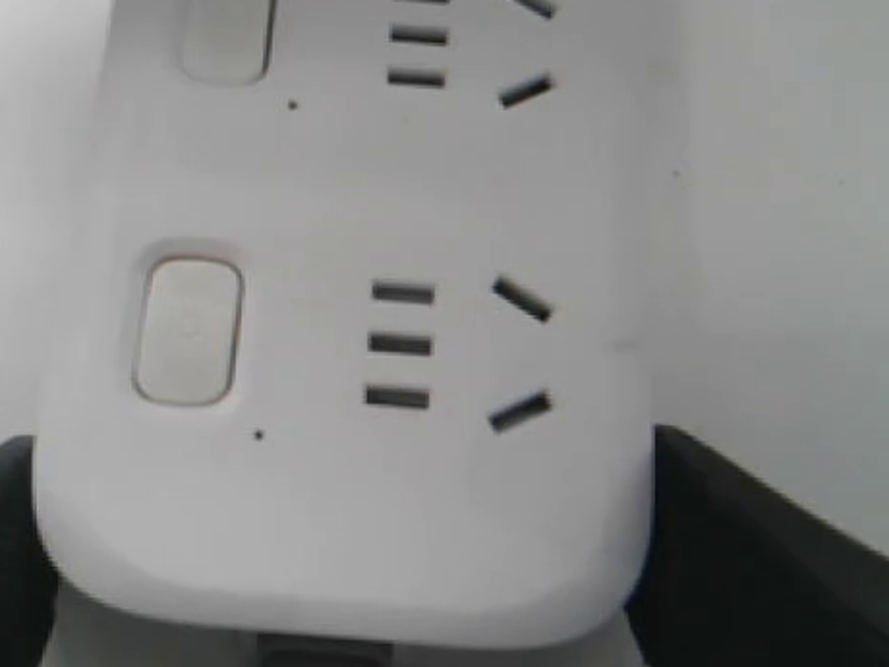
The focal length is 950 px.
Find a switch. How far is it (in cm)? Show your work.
Pixel: (188, 333)
Edge pixels: (179, 405), (197, 259)
Apparent size = sqrt((197 - 179)**2 + (405 - 259)**2) = 147 px
True size ~ 1.6 cm
Distance from the camera = focal length * true size / apparent size = 950 * 1.6 / 147 = 10.3 cm
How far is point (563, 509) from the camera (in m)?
0.096
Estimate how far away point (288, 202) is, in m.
0.106
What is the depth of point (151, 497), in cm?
9.6
